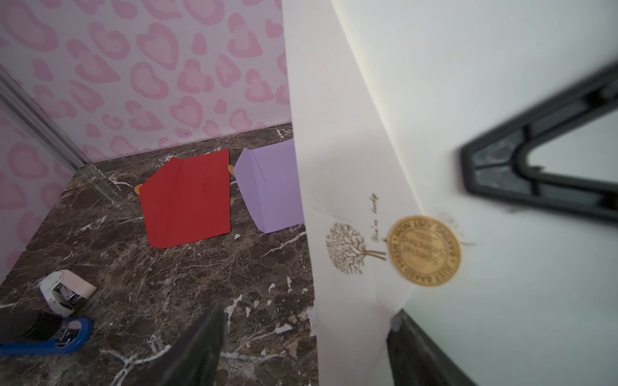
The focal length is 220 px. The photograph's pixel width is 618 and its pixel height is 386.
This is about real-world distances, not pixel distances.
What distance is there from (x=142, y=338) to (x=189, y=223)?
160 mm

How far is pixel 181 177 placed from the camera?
0.446 meters

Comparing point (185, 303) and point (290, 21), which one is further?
point (185, 303)

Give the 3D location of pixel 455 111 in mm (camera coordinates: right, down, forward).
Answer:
(51, -25, 71)

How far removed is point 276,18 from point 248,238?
0.405m

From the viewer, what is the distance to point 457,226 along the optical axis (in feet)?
0.225

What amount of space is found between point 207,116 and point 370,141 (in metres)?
0.537

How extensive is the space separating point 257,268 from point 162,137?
42.6 cm

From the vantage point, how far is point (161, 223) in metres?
0.373

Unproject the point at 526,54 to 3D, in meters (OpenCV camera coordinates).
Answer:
(0.067, -0.038, 0.064)

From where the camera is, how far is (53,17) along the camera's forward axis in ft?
1.192

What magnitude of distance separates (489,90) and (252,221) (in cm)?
34.6

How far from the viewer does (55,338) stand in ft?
0.862

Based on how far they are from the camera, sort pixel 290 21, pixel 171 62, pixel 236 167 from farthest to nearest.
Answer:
pixel 171 62, pixel 236 167, pixel 290 21

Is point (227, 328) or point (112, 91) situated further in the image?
point (112, 91)

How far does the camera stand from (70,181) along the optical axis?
0.473 metres

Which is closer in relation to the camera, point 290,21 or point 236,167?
point 290,21

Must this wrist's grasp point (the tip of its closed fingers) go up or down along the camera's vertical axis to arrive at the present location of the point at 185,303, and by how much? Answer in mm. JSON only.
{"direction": "down", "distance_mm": 92}

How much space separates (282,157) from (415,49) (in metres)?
0.400

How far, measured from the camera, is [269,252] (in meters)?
0.333

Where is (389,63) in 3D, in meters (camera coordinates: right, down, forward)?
(0.032, -0.044, 0.078)

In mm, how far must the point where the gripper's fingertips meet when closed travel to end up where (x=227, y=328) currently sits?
228

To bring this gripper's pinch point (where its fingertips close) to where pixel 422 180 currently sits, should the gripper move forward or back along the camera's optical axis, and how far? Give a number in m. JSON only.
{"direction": "back", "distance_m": 0.021}

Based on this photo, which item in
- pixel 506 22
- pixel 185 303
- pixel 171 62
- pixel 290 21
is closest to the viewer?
pixel 506 22

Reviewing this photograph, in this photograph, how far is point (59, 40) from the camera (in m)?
0.382

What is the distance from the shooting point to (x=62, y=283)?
301 millimetres

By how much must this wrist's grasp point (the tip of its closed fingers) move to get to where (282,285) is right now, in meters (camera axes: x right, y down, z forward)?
(-0.028, 0.071, 0.205)
